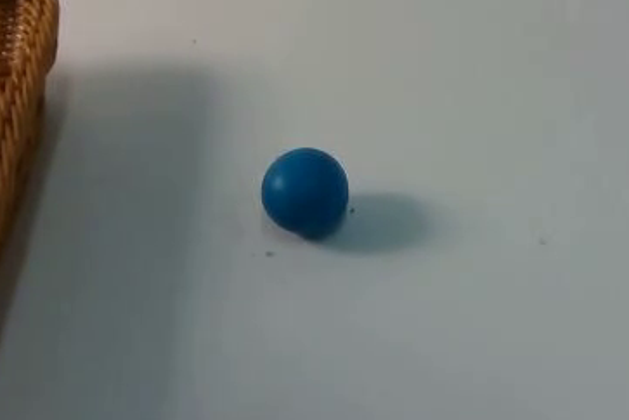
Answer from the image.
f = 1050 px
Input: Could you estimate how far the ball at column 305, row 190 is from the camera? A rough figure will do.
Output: Roughly 51 centimetres from the viewpoint.
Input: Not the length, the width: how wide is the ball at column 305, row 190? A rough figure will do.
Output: It measures about 4 centimetres.
